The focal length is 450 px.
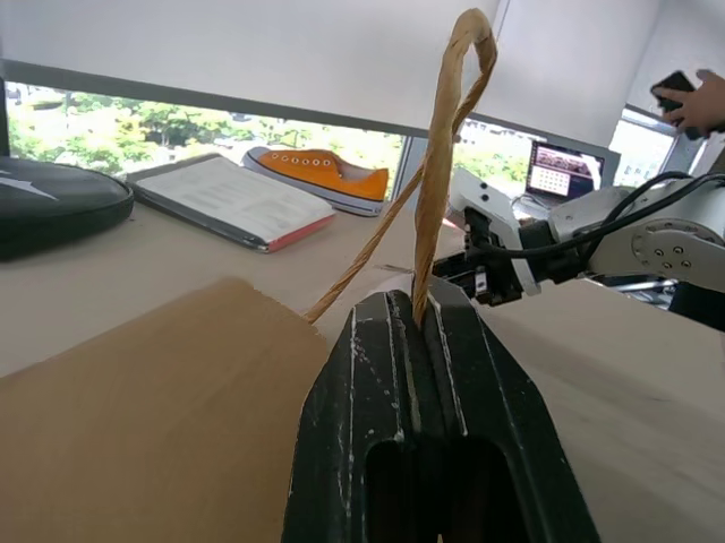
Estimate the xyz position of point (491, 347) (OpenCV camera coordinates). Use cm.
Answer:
(1.9, 1.2, 6.8)

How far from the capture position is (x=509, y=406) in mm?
60

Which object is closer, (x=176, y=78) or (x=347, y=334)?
(x=347, y=334)

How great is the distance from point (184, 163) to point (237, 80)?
321 mm

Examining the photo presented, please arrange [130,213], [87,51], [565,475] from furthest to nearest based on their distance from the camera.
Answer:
[87,51] → [130,213] → [565,475]

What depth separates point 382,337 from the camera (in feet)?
0.233

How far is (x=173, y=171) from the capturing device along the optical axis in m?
0.588

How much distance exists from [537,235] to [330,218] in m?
0.321

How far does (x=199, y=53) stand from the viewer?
0.776 meters

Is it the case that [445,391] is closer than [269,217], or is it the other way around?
[445,391]

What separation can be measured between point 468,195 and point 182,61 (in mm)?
651

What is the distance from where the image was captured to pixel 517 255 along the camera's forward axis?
331mm

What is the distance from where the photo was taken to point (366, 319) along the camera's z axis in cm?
7.6

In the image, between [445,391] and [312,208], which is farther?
[312,208]

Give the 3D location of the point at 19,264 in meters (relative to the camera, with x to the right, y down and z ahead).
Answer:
(-0.288, -0.006, 0.372)

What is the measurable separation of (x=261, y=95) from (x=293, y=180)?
0.283 meters

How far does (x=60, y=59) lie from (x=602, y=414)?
2.620 feet

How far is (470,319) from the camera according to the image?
0.240ft

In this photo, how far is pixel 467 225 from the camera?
342 millimetres

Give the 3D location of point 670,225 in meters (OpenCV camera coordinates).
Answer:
(0.201, -0.030, 0.290)

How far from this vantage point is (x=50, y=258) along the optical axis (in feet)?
1.283

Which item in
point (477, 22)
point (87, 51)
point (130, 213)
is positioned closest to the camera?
point (477, 22)

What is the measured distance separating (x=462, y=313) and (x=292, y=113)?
3.240 ft
